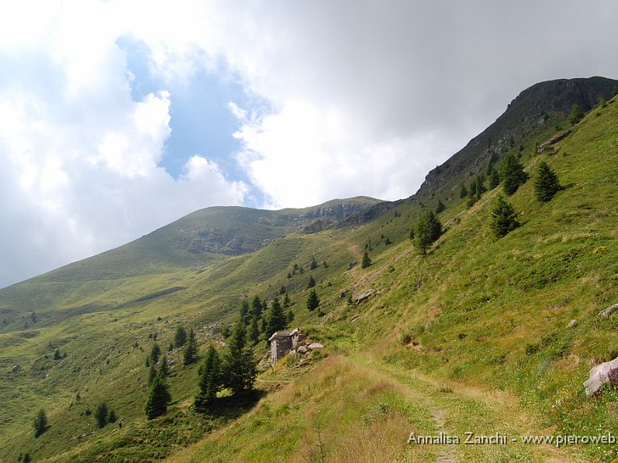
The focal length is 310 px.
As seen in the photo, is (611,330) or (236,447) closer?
(611,330)

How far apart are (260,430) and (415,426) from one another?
15.2 meters

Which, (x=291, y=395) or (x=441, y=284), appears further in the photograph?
(x=441, y=284)

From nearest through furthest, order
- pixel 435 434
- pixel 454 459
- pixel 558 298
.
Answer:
pixel 454 459 → pixel 435 434 → pixel 558 298

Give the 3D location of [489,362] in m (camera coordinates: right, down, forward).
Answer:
(10.77, 7.82, 17.99)

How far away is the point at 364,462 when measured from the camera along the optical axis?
31.0 feet

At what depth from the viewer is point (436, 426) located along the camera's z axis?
1190 cm

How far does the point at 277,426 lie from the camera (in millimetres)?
20967

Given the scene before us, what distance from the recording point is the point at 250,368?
123 feet

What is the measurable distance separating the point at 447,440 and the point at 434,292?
2823 centimetres

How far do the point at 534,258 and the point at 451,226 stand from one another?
124ft

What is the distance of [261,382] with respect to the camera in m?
39.5

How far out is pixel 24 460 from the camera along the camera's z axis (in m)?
80.2

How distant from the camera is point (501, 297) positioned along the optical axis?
2500 centimetres

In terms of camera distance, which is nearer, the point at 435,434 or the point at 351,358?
the point at 435,434

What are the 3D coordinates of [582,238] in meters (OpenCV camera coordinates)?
(23.17, 0.57, 25.45)

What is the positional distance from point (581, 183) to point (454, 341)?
29.7 m

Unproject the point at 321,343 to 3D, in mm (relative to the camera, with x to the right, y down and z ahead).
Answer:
(1760, 15304, 41626)

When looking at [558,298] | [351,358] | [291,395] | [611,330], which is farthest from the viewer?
[351,358]

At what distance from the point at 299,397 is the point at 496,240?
2970 centimetres

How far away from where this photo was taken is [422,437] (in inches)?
419

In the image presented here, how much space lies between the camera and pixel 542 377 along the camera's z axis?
1314cm

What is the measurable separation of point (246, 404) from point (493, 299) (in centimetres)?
2917
